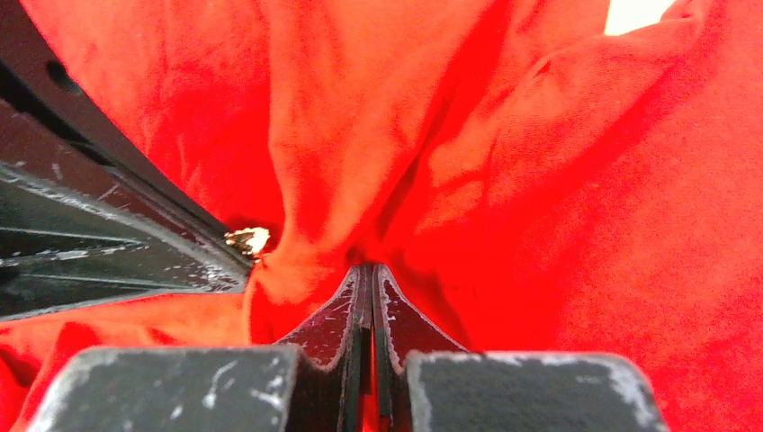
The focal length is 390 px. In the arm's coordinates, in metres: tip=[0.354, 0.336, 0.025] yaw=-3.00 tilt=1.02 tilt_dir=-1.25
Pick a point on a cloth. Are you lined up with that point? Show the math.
Cloth: at (464, 141)
Where the gripper would land if it went straight down: (372, 272)
Error right in the image ≈ 0.036 m
Error up in the image ≈ 0.048 m
Image right, in the arm's axes = (cos(yaw), sin(yaw)) = (cos(-3.00), sin(-3.00)) = (-0.990, -0.141)
Image up, in the arm's axes = (-sin(yaw), cos(yaw)) = (0.141, -0.990)
Move = error right * image right + error up * image up = 0.036 * (-0.990, -0.141) + 0.048 * (0.141, -0.990) = (-0.029, -0.053) m
New position = tip + move = (0.354, 0.336) + (-0.029, -0.053) = (0.325, 0.283) m
Length of the move = sqrt((-0.029)^2 + (-0.053)^2) = 0.060 m
Lined up (within 0.02 m)? 0.060 >= 0.02, so no
